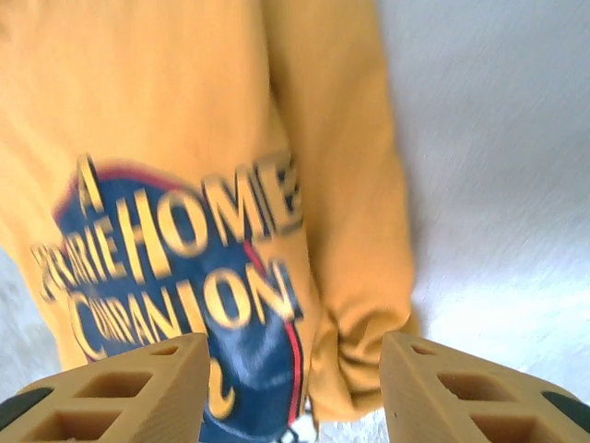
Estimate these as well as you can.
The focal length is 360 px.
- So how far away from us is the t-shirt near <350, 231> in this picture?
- About 143 millimeters.
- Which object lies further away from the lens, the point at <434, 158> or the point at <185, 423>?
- The point at <434, 158>.
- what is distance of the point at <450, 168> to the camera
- About 129 millimeters.
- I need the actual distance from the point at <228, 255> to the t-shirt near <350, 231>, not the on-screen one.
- About 49 millimeters.
